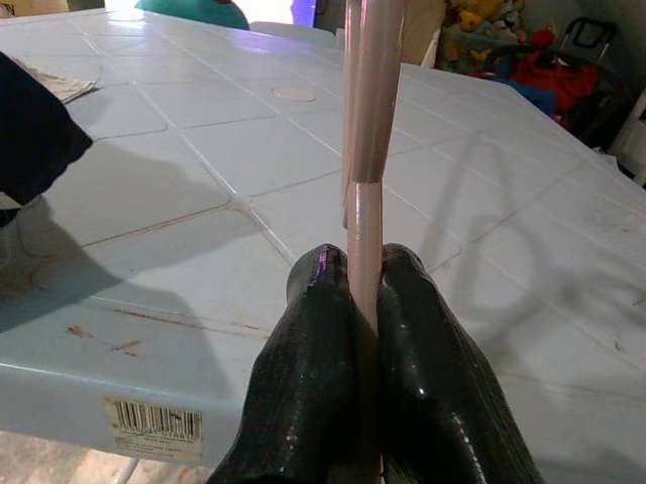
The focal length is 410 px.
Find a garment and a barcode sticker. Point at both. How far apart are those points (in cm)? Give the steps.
Garment: pixel (41, 140), depth ≈ 14.1 cm
Barcode sticker: pixel (146, 429), depth ≈ 14.3 cm
Gap across the image ≈ 10.7 cm
Depth gap = 14.3 - 14.1 = 0.2 cm
Straight-line distance = √(gap across the image² + depth gap²) = √(10.7² + 0.2²) = 10.7 cm
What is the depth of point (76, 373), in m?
0.137
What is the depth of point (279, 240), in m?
0.216
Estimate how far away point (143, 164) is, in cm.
25.8
